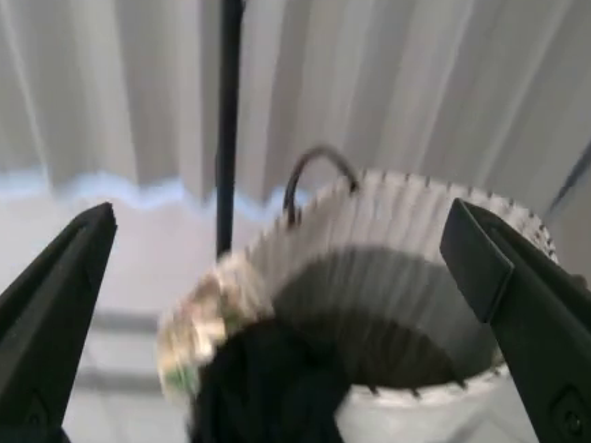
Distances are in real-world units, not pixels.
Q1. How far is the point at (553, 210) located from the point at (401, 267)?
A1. 76.2 cm

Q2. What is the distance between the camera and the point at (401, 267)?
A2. 80.9 cm

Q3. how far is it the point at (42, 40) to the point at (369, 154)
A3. 88.4 cm

